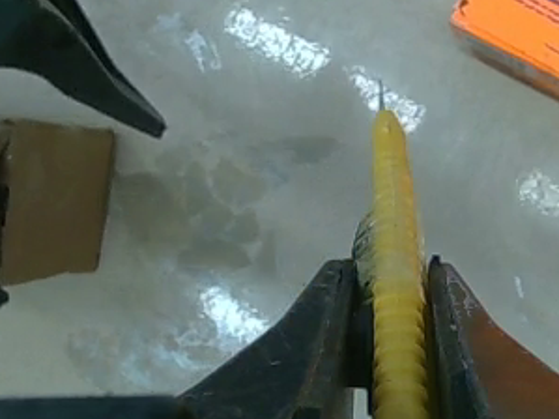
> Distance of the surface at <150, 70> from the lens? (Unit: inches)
15.2
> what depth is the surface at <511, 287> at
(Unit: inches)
12.3
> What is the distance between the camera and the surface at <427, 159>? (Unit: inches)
12.9
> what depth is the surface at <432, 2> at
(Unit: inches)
13.1
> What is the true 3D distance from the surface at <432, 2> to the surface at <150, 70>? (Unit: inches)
5.8
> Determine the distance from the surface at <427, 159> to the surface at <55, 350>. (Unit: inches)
8.4
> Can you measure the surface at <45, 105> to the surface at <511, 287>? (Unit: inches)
10.1
